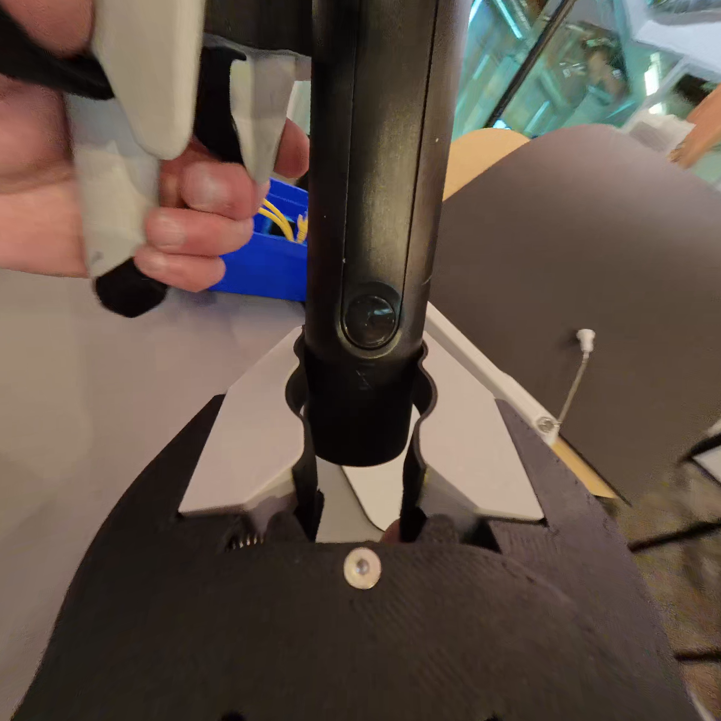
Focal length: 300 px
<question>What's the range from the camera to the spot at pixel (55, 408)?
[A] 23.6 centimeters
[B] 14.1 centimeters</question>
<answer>[A]</answer>
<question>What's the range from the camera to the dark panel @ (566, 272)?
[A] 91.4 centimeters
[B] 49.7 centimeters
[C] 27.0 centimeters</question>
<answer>[C]</answer>
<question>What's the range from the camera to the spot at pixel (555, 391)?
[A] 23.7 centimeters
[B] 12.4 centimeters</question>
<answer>[A]</answer>
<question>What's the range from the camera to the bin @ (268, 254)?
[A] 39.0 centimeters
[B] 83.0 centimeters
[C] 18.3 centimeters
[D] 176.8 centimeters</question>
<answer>[A]</answer>
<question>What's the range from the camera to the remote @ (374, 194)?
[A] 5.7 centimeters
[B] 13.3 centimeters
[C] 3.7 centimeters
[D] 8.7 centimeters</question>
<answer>[D]</answer>
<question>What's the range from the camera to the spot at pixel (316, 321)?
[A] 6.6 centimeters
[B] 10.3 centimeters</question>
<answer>[B]</answer>
